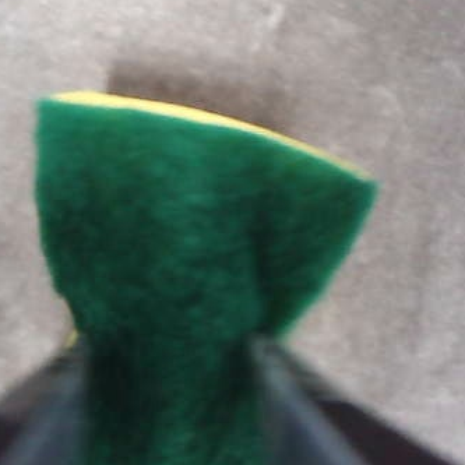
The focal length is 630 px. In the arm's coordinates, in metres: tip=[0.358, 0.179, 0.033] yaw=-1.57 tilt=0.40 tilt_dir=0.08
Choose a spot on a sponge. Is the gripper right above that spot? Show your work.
Sponge: at (197, 226)
Spot straight below the gripper: (172, 352)
Error right in the picture ≈ 0.005 m
Error up in the picture ≈ 0.026 m
Picture right, in the arm's axes = (cos(yaw), sin(yaw)) = (cos(-1.57), sin(-1.57)) = (0.001, -1.000)
Picture up, in the arm's axes = (-sin(yaw), cos(yaw)) = (1.000, 0.001)
Move = error right × picture right + error up × picture up = 0.005 × (0.001, -1.000) + 0.026 × (1.000, 0.001) = (0.026, -0.005) m
Goal = tip + move = (0.358, 0.179) + (0.026, -0.005) = (0.384, 0.174) m
Distance to move = √(0.026² + (-0.005)²) = 0.026 m
Lined up (within 0.02 m)? 0.026 ≥ 0.02, so no
